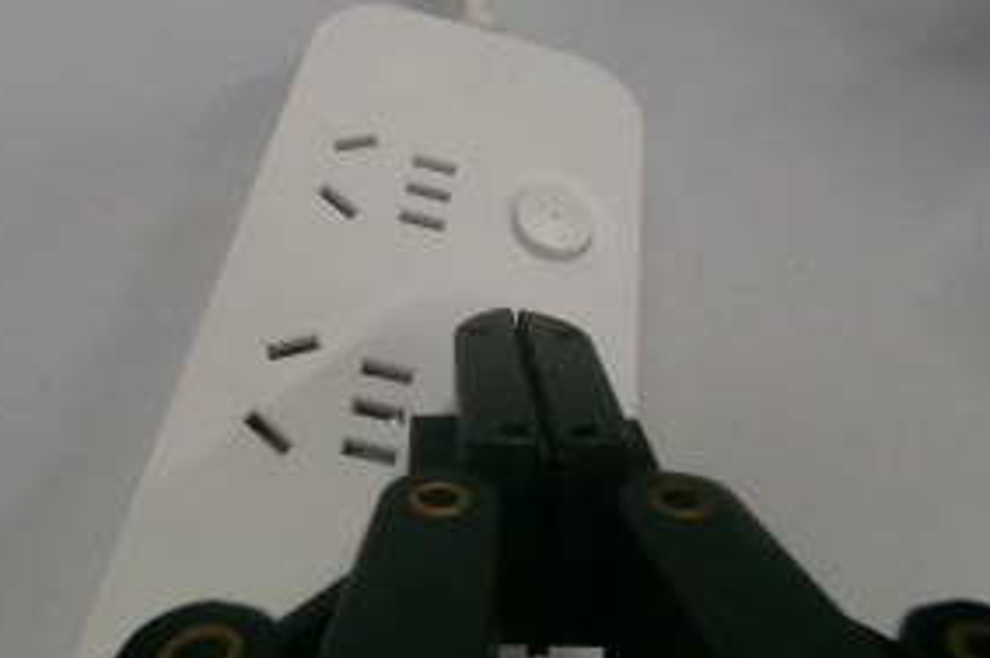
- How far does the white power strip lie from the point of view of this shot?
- 123 mm
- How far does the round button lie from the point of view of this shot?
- 130 mm
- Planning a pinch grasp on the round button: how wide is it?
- 14 mm
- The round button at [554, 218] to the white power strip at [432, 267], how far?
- 24 mm
